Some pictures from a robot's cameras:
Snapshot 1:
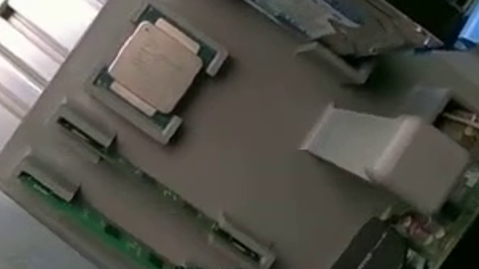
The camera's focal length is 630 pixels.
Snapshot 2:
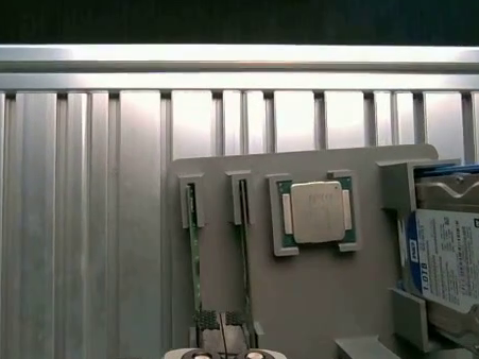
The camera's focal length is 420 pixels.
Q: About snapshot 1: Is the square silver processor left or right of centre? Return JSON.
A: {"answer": "left"}
